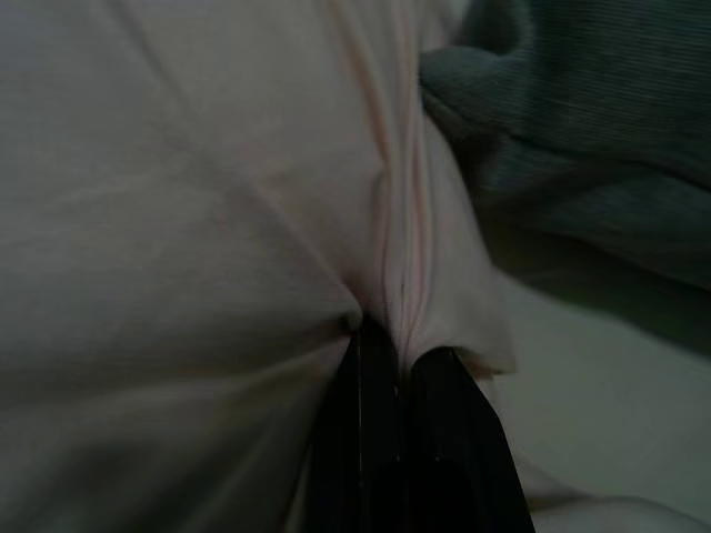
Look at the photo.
**Question:** Depth estimate for the point at <444, 129>, please.
**Answer:** around 11.6 centimeters

**Question:** Depth estimate for the point at <469, 202>, please.
**Answer:** around 11.7 centimeters

**Question:** Depth estimate for the point at <182, 217>, please.
**Answer:** around 8.0 centimeters

**Question:** Depth estimate for the point at <172, 329>, please.
**Answer:** around 7.9 centimeters

**Question:** Depth estimate for the point at <359, 86>, please.
**Answer:** around 10.6 centimeters

**Question:** Depth estimate for the point at <476, 402>, please.
**Answer:** around 7.6 centimeters

**Question:** How far into the scene is the point at <363, 362>, counting from the camera?
**Answer:** around 8.2 centimeters

